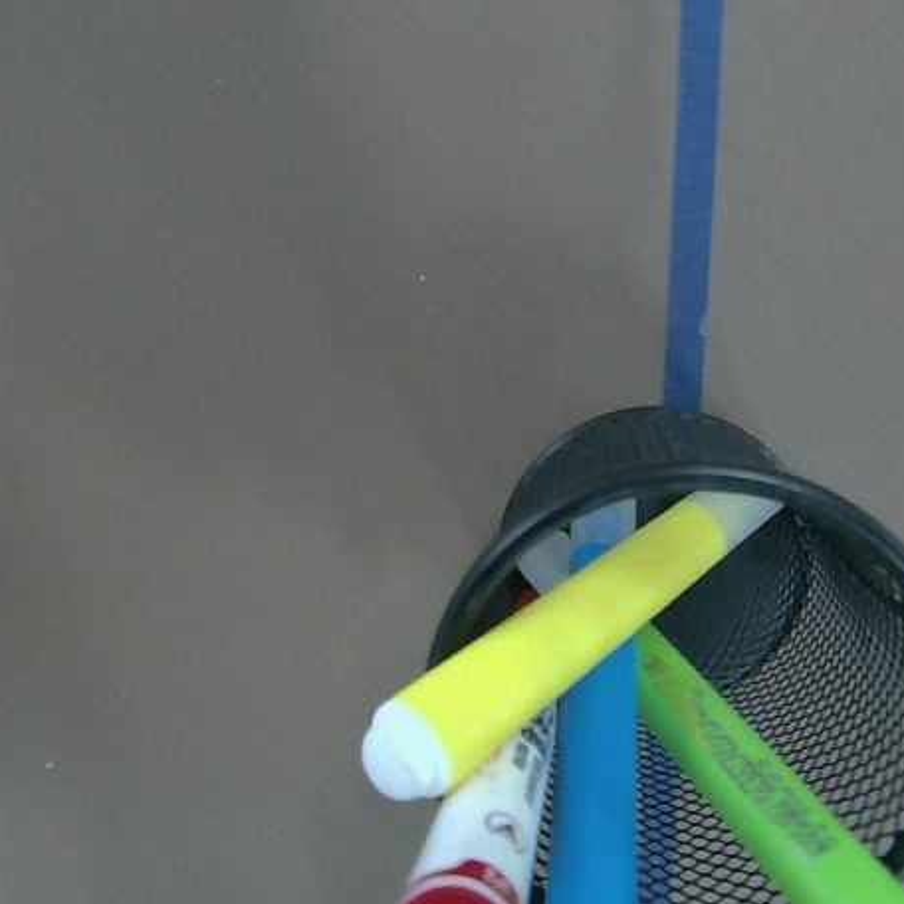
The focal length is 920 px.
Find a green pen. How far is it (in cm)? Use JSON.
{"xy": [835, 883], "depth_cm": 14.4}
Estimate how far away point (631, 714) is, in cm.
17.2
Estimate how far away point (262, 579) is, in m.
0.25
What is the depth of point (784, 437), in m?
0.23
